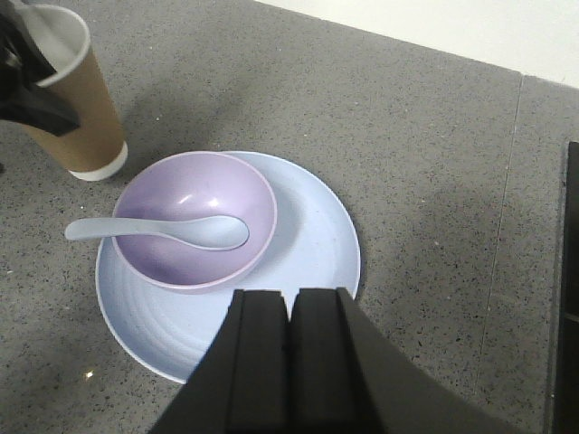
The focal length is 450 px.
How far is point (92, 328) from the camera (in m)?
0.367
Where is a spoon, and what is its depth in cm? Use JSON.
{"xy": [218, 232], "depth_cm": 40.3}
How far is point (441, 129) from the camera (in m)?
0.512
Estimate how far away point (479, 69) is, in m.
0.575
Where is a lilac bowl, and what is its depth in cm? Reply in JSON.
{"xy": [200, 184], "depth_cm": 41.2}
